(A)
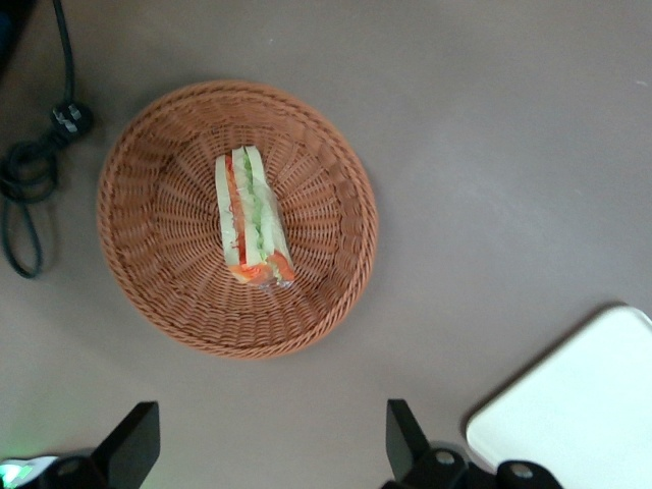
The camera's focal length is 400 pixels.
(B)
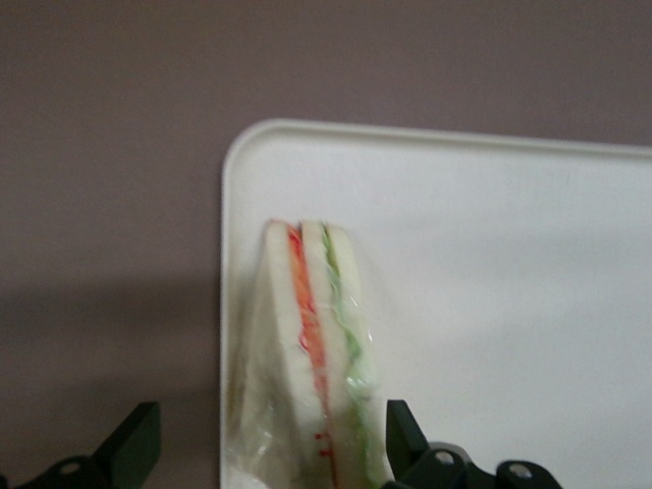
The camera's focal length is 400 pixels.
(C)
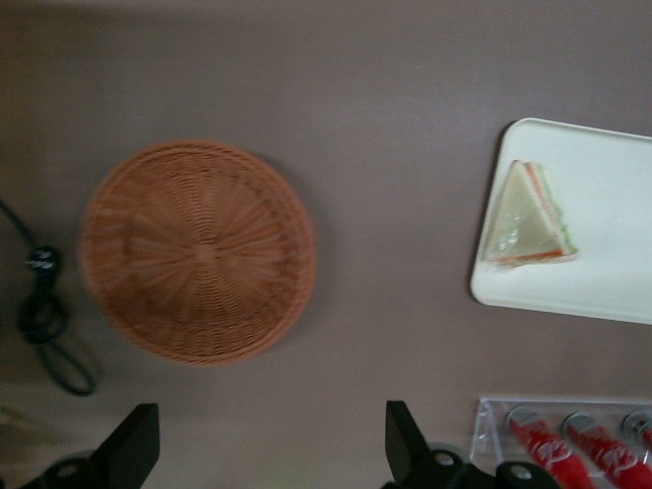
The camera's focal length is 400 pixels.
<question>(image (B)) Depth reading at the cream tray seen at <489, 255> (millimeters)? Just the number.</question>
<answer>261</answer>
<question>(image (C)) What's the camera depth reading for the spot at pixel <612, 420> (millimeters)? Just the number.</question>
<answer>620</answer>
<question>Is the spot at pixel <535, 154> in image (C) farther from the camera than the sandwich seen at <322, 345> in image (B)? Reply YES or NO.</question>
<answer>YES</answer>
